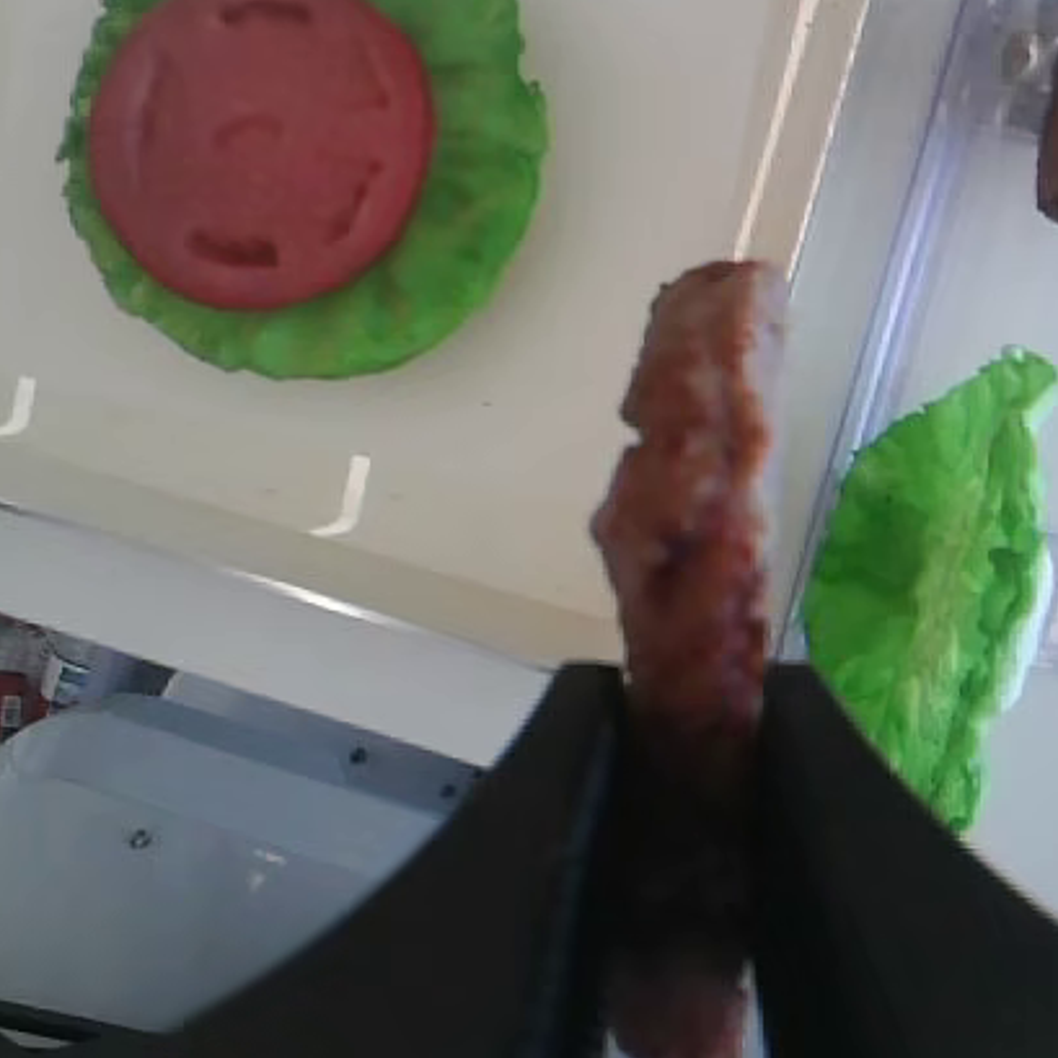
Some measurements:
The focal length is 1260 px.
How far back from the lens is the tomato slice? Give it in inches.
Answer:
That's 11.9 inches.
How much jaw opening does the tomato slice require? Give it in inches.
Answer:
Somewhere near 3.2 inches.
